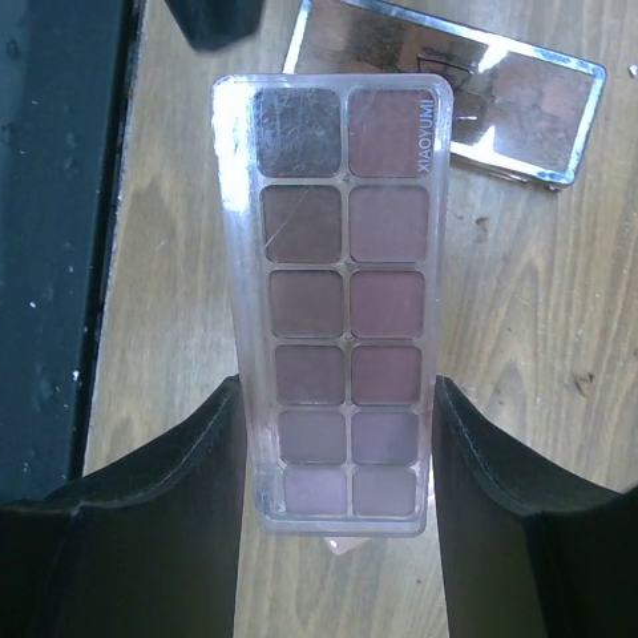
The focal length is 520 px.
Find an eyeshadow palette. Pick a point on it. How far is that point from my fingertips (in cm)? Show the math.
Where the fingertips would meet: pixel (343, 390), depth ≈ 14.9 cm
Eyeshadow palette: pixel (332, 160), depth ≈ 11.6 cm
Ahead = object depth - fingertip depth = 11.6 - 14.9 = -3.3 cm
Right of the fingertips ≈ -0.1 cm
Down from the fingertips ≈ -5.5 cm
Total distance = sqrt(ahead^2 + right^2 + down^2) = sqrt((-3.3)^2 + (-0.1)^2 + (-5.5)^2) = 6.4 cm
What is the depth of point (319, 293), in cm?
12.7
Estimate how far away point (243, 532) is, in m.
0.115
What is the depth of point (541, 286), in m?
0.231
